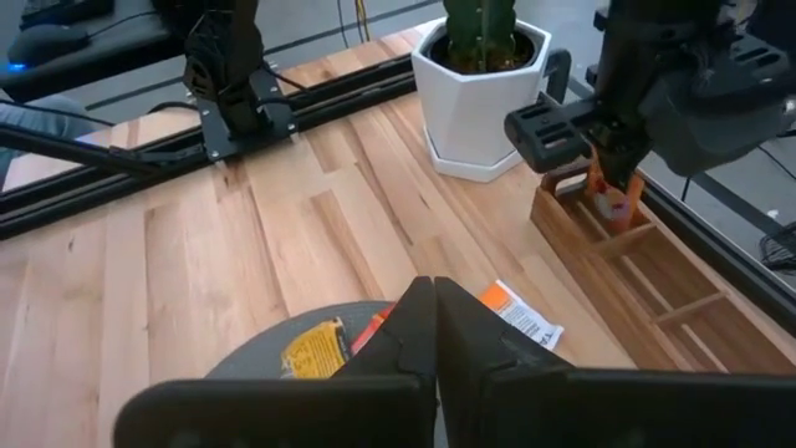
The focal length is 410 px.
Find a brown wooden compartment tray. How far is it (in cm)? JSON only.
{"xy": [684, 330], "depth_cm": 33.8}
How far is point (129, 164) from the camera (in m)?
0.511
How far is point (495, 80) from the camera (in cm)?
37.5
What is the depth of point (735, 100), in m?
0.224
